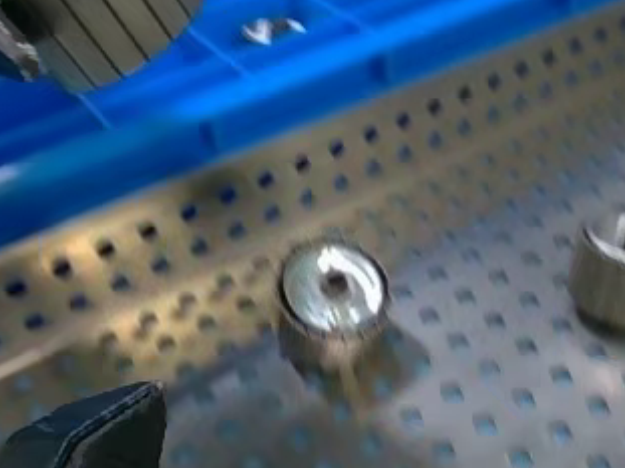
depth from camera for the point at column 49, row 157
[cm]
around 23.8 centimeters
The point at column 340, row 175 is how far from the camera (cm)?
around 29.3 centimeters
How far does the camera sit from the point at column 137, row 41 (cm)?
around 18.1 centimeters
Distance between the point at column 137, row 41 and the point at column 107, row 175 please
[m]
around 0.072 meters
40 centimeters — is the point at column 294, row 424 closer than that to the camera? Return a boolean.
true
